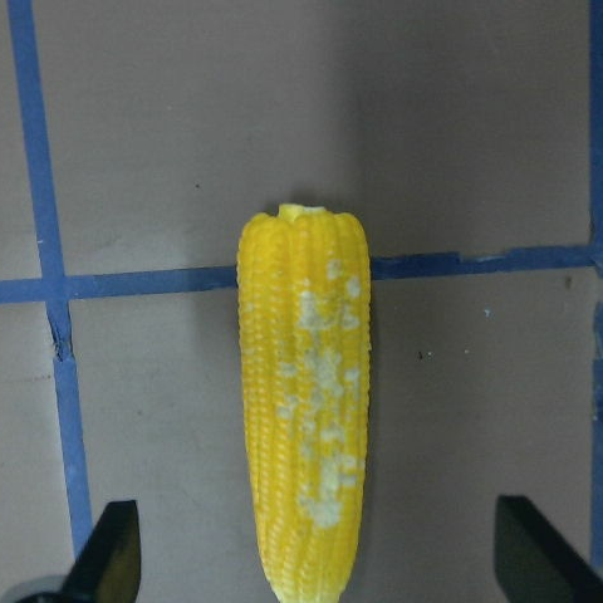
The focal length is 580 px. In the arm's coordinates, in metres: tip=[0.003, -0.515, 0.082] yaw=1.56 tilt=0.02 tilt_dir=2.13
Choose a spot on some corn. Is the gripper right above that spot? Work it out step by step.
Corn: at (304, 260)
Spot straight below the gripper: (300, 445)
Offset right in the picture ≈ 0.002 m
Offset up in the picture ≈ 0.068 m
Picture right, in the arm's axes = (cos(yaw), sin(yaw)) = (cos(1.56), sin(1.56)) = (0.011, 1.000)
Picture up, in the arm's axes = (-sin(yaw), cos(yaw)) = (-1.000, 0.011)
Move = offset right · picture right + offset up · picture up = 0.002 · (0.011, 1.000) + 0.068 · (-1.000, 0.011) = (-0.068, 0.003) m
Goal = tip + move = (0.003, -0.515) + (-0.068, 0.003) = (-0.065, -0.512) m
Length of the move = √((-0.068)² + 0.003²) = 0.068 m
Lined up (within 0.02 m)? 0.068 ≥ 0.02, so no
